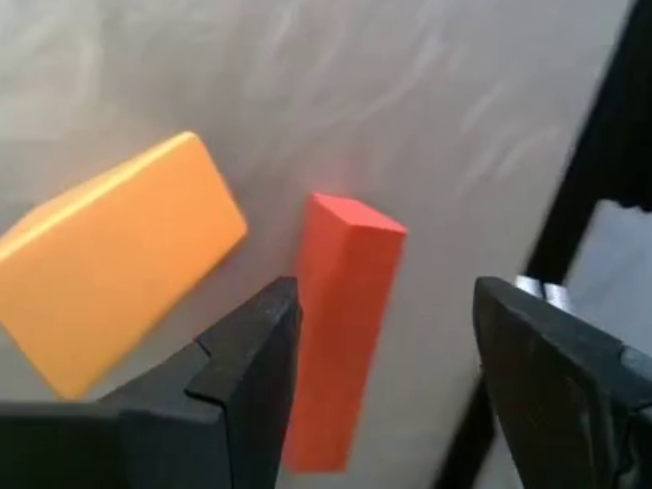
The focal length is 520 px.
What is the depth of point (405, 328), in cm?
15.7
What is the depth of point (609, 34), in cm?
15.2
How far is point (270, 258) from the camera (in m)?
0.139
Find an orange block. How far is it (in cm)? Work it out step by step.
Location: (109, 262)
Edges: (13, 340), (215, 167)
Size in the image = √((215 - 13)² + (340 - 167)²) = 266 px
Physical size ≈ 5.2 cm
Distance from the camera = focal length · physical size / size in the image = 520 · 5.2 / 266 = 10.2 cm
